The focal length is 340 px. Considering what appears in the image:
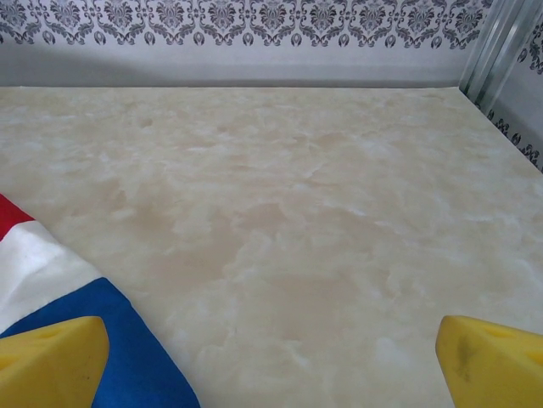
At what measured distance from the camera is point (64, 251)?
20.2cm

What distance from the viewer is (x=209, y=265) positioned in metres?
0.219

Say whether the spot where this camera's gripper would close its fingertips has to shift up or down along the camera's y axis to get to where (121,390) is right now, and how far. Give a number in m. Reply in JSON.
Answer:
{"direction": "down", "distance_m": 0.036}

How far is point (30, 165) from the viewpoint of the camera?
0.944 ft

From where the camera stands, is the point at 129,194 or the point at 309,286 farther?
the point at 129,194

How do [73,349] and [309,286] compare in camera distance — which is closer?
[73,349]

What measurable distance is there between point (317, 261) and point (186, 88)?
286mm

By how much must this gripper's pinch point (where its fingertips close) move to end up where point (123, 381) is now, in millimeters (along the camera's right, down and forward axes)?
(-60, 34, 39)

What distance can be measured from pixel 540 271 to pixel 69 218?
13.13 inches

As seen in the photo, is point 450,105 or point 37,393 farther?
point 450,105

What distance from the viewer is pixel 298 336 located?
0.611 ft

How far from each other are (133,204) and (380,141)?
236 millimetres

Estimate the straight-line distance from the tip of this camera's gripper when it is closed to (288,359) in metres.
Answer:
0.096

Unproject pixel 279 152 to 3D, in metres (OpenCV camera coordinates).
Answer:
(0.007, -0.051, 0.312)

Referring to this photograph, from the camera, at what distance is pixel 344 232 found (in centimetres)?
24.3

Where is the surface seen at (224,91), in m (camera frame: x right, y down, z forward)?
(-0.057, -0.139, 0.399)

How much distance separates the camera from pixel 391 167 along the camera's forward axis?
30.1 cm

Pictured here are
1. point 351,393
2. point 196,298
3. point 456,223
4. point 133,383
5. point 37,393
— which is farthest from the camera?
point 456,223

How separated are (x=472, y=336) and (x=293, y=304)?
0.129 meters

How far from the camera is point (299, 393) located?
16.5 cm

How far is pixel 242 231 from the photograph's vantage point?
241mm

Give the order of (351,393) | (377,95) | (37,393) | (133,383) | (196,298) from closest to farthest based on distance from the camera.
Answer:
(37,393) → (133,383) → (351,393) → (196,298) → (377,95)

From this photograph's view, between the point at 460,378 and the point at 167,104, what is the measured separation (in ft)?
1.208

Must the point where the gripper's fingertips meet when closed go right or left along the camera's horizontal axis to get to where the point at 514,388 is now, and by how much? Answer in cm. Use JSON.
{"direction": "right", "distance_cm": 4.8}

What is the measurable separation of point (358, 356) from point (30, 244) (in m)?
0.206

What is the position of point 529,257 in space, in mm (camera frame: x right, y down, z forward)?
(181, 35, 232)

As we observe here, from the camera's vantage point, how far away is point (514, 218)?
0.260 meters
